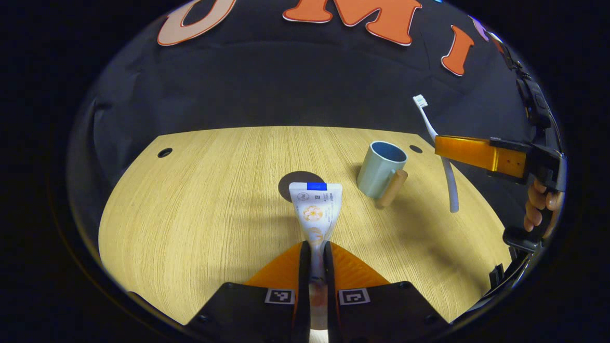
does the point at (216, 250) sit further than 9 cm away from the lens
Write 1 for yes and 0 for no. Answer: 1
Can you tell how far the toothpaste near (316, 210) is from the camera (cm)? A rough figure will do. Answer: 13 cm
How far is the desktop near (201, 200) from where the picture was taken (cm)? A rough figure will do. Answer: 29 cm
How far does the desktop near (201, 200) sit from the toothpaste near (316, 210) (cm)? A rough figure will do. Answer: 28 cm
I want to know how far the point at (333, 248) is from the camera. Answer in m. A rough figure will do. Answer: 0.12 m
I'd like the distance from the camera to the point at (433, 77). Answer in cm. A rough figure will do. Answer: 36 cm
